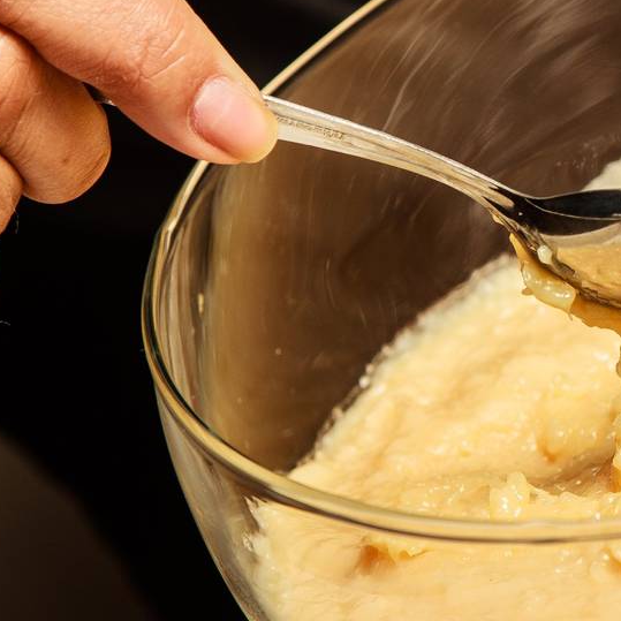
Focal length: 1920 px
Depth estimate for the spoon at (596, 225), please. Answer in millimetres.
Estimated at 314 millimetres.

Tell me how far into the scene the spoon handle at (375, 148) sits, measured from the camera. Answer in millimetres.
Estimated at 316 millimetres.

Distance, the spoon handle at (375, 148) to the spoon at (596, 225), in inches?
About 1.5 inches apart.

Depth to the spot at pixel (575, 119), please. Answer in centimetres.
I'd estimate 41.4 centimetres.

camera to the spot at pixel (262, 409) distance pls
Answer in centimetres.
Roughly 36.6 centimetres from the viewpoint.

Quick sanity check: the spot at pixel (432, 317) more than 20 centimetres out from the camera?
Yes

